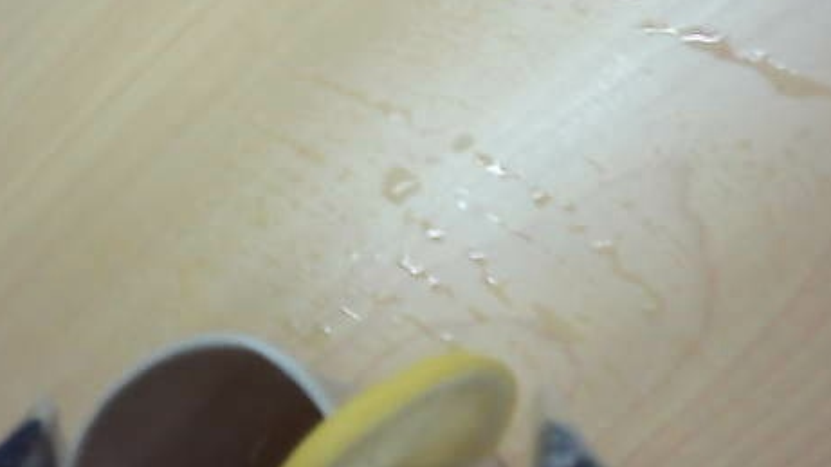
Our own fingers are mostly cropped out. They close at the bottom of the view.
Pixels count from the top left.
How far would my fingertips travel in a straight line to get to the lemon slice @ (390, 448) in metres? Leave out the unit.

0.032

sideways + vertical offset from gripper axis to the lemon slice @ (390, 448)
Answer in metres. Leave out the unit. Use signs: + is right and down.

[0.012, 0.022]

